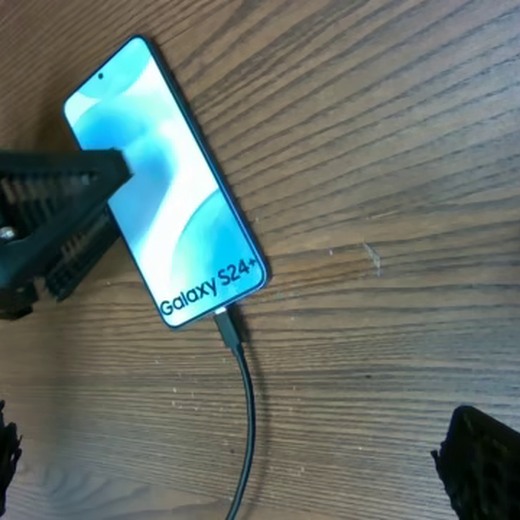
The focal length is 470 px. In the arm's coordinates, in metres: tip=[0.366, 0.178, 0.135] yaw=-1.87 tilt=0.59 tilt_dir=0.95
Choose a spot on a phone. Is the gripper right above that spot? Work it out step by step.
Phone: at (198, 257)
Going straight down, the gripper lands at: (410, 269)
Gap right in the image ≈ -0.116 m
Gap up in the image ≈ -0.010 m, after correcting for the viewing angle (in raw pixels, the point is above the landing spot)
Image right, in the arm's axes = (cos(yaw), sin(yaw)) = (cos(-1.87), sin(-1.87)) = (-0.295, -0.956)
Image up, in the arm's axes = (-sin(yaw), cos(yaw)) = (0.956, -0.295)
Move = gap right × image right + gap up × image up = -0.116 × (-0.295, -0.956) + (-0.010) × (0.956, -0.295) = (0.025, 0.114) m
Goal = tip + move = (0.366, 0.178) + (0.025, 0.114) = (0.391, 0.292) m
Length of the move = √(0.025² + 0.114²) = 0.117 m
Lined up (within 0.02 m)? 0.117 ≥ 0.02, so no
